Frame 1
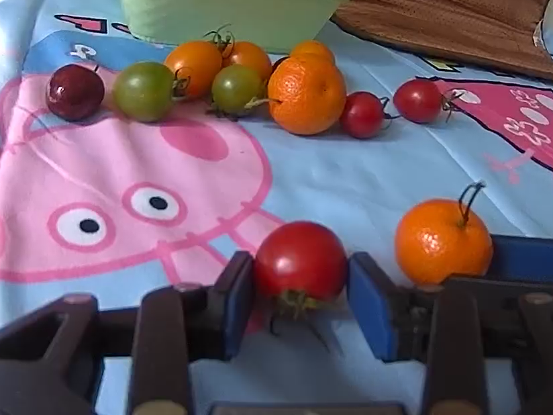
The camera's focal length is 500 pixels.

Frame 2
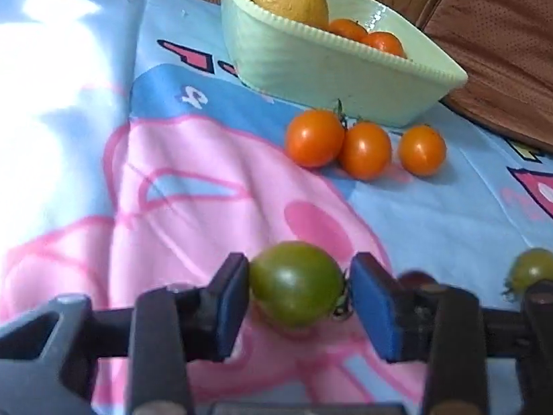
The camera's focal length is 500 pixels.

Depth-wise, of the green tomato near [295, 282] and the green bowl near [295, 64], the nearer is the green tomato.
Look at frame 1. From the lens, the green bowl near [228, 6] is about 30.8 cm away.
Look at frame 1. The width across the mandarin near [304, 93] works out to 4.3 cm.
